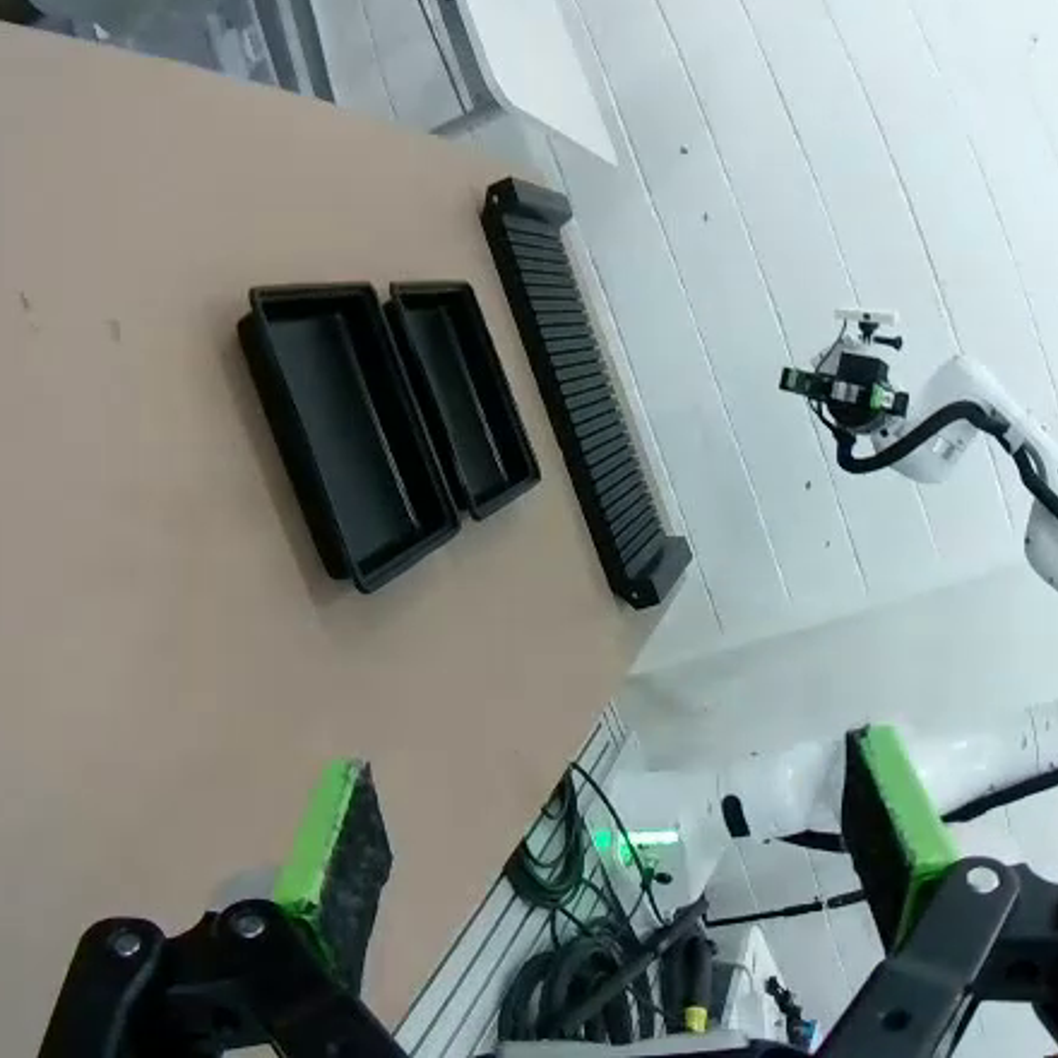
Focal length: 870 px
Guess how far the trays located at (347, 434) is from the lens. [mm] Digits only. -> 546
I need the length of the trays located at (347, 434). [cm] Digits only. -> 18.8
